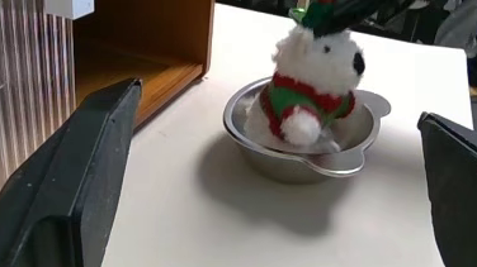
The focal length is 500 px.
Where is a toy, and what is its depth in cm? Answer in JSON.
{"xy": [307, 95], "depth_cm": 38.7}
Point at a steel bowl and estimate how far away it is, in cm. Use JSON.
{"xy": [360, 137], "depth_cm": 41.2}
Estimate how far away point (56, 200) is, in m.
0.068
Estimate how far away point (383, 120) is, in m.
0.483
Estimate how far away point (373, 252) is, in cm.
33.3
